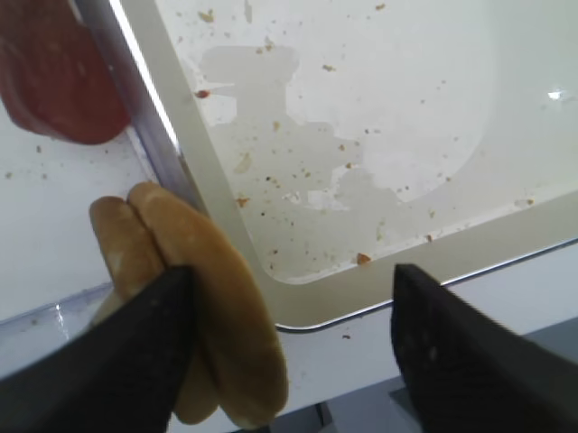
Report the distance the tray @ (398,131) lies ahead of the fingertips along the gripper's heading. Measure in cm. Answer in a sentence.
Along the gripper's pointing direction, the tray @ (398,131) lies ahead of the fingertips by 9 cm.
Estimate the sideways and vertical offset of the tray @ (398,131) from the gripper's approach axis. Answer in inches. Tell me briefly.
Move the gripper 2 in right and 1 in up.
